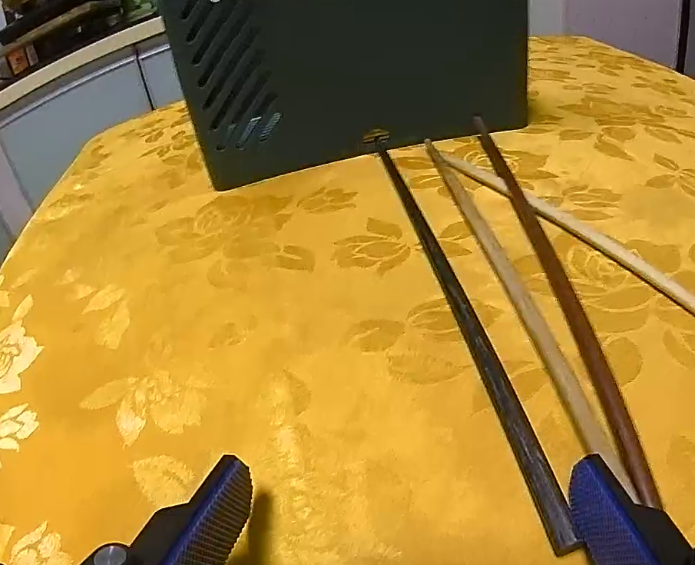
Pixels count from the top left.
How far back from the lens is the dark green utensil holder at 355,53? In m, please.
0.246 metres

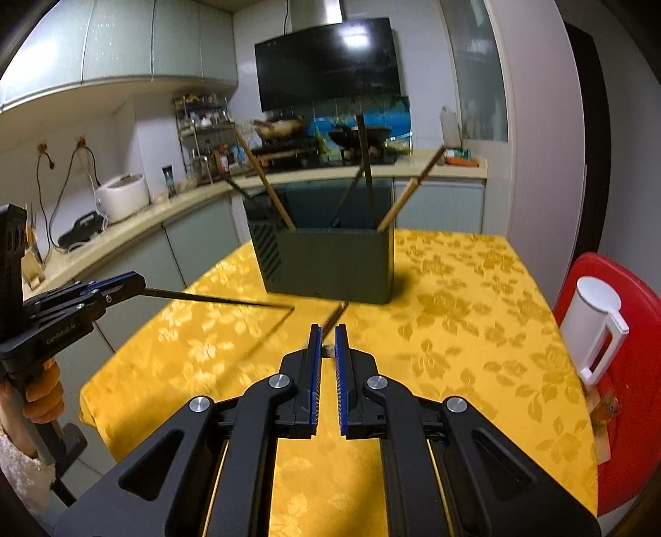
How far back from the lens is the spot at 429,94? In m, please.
1.138 metres

